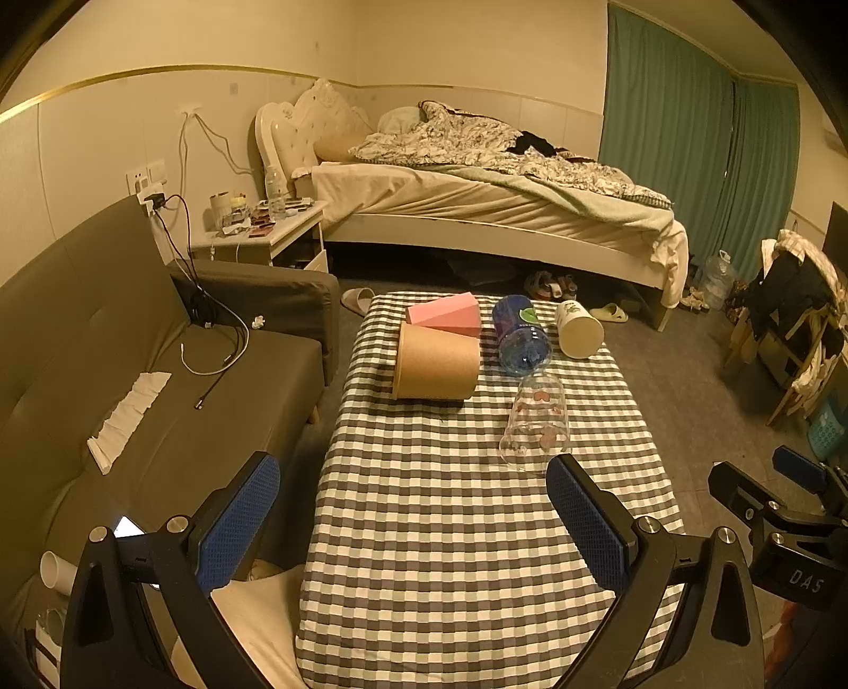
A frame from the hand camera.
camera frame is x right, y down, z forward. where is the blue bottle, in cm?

(13.8, -2.8, 39.1)

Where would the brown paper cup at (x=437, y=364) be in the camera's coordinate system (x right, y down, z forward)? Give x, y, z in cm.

(2.6, 0.2, 33.8)

